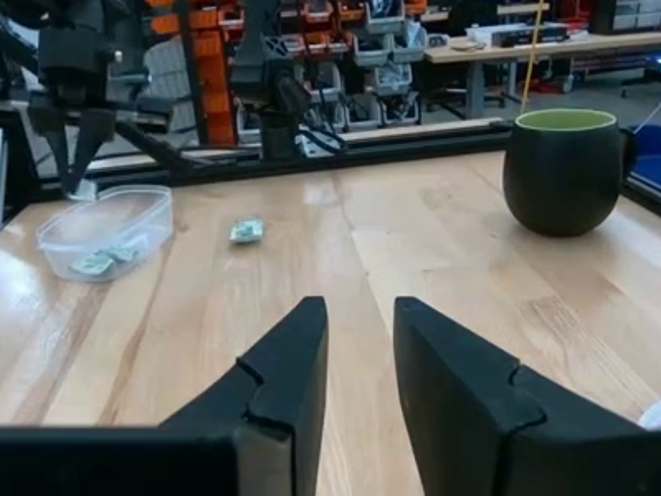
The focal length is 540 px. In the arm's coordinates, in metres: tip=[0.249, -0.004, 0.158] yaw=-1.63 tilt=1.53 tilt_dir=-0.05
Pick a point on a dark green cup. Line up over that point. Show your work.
Dark green cup: pixel (572, 151)
Spot straight below the gripper: below the picture
Offset right in the picture ≈ 0.208 m
Offset up in the picture ≈ 0.353 m
Picture right, in the arm's axes = (cos(yaw), sin(yaw)) = (cos(-1.63), sin(-1.63)) = (-0.059, -0.998)
Picture up, in the arm's axes = (-sin(yaw), cos(yaw)) = (0.998, -0.059)
Move = offset right × picture right + offset up × picture up = 0.208 × (-0.059, -0.998) + 0.353 × (0.998, -0.059) = (0.340, -0.228) m
Goal = tip + move = (0.249, -0.004) + (0.340, -0.228) = (0.589, -0.232) m
Length of the move = √(0.340² + (-0.228)²) = 0.409 m
Already lined up (within 0.02 m)? 0.409 ≥ 0.02, so no
